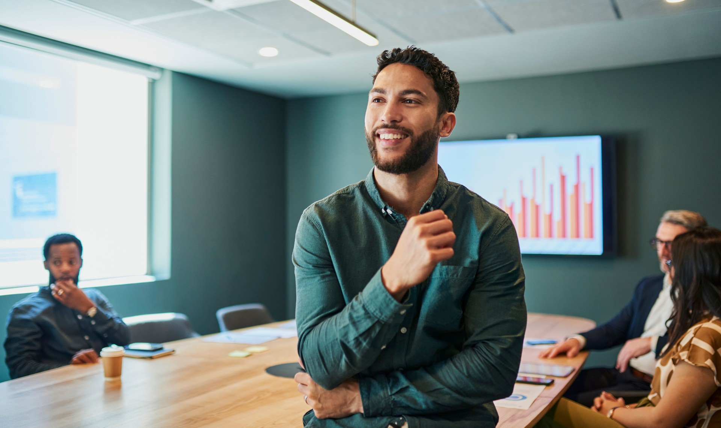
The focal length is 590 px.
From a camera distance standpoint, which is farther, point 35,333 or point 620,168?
point 620,168

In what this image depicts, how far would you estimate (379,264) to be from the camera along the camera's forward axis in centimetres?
132

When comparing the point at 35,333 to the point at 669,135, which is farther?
the point at 669,135

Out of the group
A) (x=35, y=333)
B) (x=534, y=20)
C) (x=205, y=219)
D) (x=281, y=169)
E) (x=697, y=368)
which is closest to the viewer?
(x=697, y=368)

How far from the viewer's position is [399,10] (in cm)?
355

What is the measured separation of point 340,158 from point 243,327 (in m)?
2.60

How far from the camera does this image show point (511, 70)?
16.8 feet

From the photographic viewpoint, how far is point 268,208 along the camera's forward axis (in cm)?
618

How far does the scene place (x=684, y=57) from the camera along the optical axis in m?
4.71

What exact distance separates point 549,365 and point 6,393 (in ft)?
7.01

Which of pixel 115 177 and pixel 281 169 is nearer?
pixel 115 177

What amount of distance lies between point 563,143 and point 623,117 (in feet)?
1.74

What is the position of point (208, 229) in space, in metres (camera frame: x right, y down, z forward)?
(-1.39, 0.15, 5.39)

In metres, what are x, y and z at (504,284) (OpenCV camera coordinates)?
(0.32, 0.15, 1.29)

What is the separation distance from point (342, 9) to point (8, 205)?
261 cm

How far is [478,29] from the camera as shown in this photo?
392cm

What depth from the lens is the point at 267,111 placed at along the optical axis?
618cm

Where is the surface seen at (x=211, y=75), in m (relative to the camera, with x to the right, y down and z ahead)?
(-1.32, -1.23, 5.21)

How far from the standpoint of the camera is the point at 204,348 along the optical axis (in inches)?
115

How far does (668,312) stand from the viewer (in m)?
3.25

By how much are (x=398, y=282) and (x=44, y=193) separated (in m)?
3.94

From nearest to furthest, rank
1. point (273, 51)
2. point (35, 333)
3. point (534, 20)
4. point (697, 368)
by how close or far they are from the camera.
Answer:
point (697, 368), point (35, 333), point (534, 20), point (273, 51)

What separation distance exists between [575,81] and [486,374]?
4.52 meters
